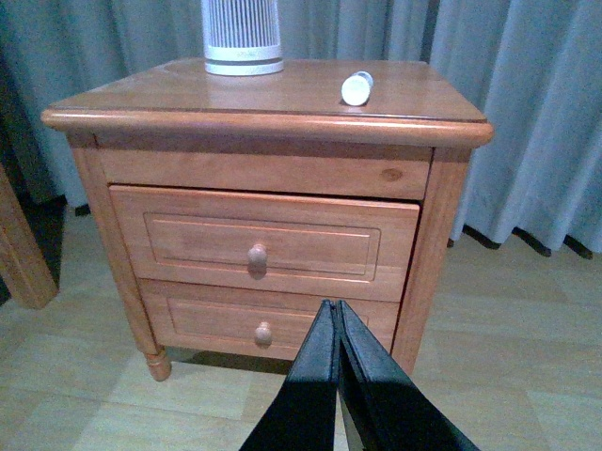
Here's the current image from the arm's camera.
gap fingertips the drawer at pixel <316, 246>: 36.9 cm.
